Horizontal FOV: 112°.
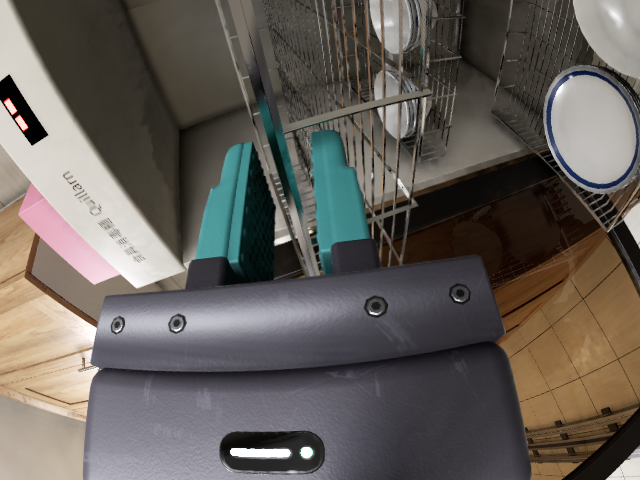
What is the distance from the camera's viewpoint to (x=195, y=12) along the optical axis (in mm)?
496

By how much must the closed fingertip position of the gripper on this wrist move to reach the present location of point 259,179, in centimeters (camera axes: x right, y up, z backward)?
(-1.0, -0.5, 1.3)

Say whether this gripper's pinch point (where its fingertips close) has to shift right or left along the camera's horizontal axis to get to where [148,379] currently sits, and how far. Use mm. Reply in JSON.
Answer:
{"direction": "left", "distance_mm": 25}

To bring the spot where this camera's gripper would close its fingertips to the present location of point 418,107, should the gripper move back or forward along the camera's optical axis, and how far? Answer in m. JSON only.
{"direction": "back", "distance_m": 0.022}

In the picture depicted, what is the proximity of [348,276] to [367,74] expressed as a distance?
2.562 feet

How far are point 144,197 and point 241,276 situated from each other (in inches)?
14.49

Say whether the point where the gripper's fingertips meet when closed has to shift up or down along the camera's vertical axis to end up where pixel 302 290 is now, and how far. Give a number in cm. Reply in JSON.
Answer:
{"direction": "down", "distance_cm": 3.7}

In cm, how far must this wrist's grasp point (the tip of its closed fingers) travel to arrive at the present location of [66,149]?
29.2

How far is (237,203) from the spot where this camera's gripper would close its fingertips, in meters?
0.039

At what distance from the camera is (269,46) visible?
1.992ft

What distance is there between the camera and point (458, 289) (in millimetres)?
63

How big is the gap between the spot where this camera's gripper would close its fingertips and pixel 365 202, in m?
0.105

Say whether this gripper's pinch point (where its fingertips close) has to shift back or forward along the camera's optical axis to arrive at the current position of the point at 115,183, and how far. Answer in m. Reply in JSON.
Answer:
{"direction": "forward", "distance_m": 0.189}

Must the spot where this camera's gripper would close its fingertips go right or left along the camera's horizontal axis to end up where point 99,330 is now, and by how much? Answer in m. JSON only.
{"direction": "left", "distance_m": 0.044}

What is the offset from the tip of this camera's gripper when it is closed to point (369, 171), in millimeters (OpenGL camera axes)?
(92, 85, -393)

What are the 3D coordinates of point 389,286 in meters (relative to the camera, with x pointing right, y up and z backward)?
(0.014, -0.010, -0.066)

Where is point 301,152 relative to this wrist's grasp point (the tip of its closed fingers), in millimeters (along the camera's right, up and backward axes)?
(-15, 100, -335)

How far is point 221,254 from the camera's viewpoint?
0.084 metres

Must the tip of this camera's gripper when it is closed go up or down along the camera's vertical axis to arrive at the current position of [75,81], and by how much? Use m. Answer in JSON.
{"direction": "up", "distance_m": 0.139}

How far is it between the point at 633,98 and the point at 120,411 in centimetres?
55.1
